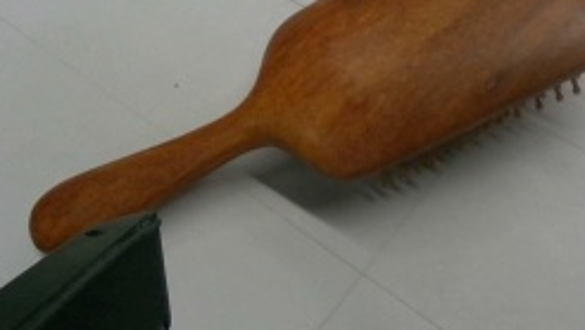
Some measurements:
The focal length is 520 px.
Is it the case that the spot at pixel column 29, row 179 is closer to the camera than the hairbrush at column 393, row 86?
no
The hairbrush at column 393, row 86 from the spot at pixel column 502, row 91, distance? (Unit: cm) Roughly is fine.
Going straight from the hairbrush at column 393, row 86 to the spot at pixel column 502, row 91 covers 4 cm.
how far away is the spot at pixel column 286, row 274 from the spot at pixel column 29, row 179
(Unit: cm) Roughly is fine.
The spot at pixel column 29, row 179 and the spot at pixel column 286, row 274 are 13 cm apart.
